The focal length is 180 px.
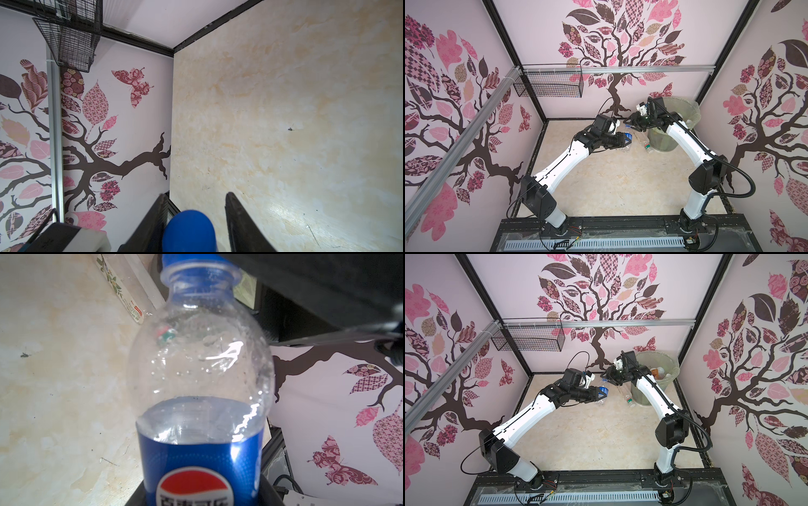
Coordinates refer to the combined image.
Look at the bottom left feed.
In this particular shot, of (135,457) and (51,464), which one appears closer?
(51,464)

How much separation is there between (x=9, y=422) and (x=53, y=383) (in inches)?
2.54

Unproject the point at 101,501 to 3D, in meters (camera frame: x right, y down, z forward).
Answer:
(-0.162, 0.185, 0.287)

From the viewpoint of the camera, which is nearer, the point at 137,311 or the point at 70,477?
the point at 70,477

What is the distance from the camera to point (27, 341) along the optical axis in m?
0.256

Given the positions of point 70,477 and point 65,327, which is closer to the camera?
point 70,477

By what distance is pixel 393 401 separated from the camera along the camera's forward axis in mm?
469

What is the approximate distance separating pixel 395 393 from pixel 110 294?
70.9 centimetres

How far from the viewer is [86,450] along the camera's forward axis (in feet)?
0.931

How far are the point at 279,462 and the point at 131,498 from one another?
72.8 cm

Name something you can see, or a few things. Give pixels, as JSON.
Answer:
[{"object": "clear plastic bottle", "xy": [203, 370]}]

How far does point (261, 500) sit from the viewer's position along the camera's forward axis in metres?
0.077

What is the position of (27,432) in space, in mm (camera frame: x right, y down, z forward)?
(-236, 66, 243)

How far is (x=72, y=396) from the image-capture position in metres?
0.282

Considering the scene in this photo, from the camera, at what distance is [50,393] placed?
0.868ft

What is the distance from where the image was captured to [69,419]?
0.275m

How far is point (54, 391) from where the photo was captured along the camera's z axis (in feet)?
0.879

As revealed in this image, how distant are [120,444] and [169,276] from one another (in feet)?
1.056
